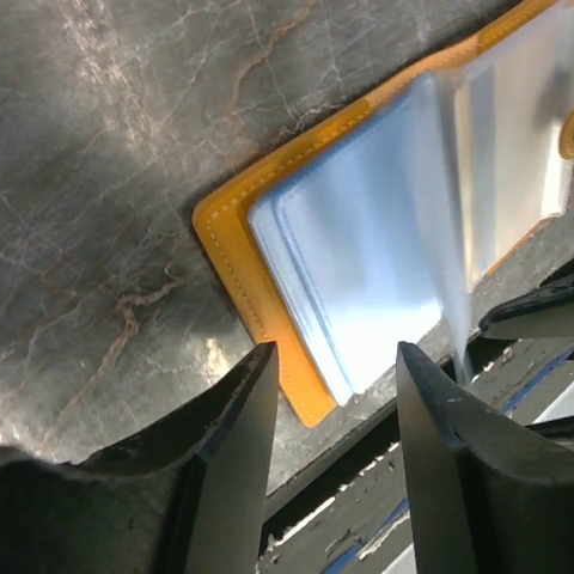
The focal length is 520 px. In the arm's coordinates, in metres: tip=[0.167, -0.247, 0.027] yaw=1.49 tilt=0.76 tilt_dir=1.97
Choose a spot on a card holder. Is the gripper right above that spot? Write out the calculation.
Card holder: pixel (262, 289)
Where the gripper would land: (304, 328)
Offset right in the image ≈ -0.011 m
Offset up in the image ≈ 0.017 m
Image right, in the arm's axes = (cos(yaw), sin(yaw)) = (cos(1.49), sin(1.49)) = (0.081, 0.997)
Image up, in the arm's axes = (-sin(yaw), cos(yaw)) = (-0.997, 0.081)
Move = offset right * image right + offset up * image up = -0.011 * (0.081, 0.997) + 0.017 * (-0.997, 0.081) = (-0.018, -0.010) m
New position = tip + move = (0.167, -0.247) + (-0.018, -0.010) = (0.149, -0.257) m
Length of the move = sqrt((-0.018)^2 + (-0.010)^2) = 0.021 m
Lined up (within 0.02 m)? 0.021 >= 0.02, so no
